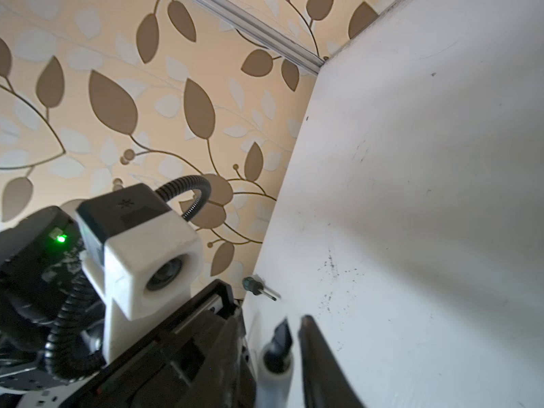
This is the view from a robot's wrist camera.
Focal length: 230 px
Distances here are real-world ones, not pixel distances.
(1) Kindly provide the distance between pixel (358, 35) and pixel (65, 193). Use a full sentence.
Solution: Going straight from pixel (358, 35) to pixel (65, 193) covers 30.8 in.
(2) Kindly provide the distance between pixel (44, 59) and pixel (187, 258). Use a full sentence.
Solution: Going straight from pixel (44, 59) to pixel (187, 258) covers 29.0 in.
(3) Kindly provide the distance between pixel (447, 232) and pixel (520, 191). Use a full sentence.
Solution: Going straight from pixel (447, 232) to pixel (520, 191) covers 2.2 in.
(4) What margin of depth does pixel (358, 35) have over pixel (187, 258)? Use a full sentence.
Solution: The additional distance from the camera to pixel (358, 35), beyond pixel (187, 258), is 15.5 in.
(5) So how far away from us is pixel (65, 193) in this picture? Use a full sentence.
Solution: In camera coordinates, pixel (65, 193) has a depth of 22.4 in.
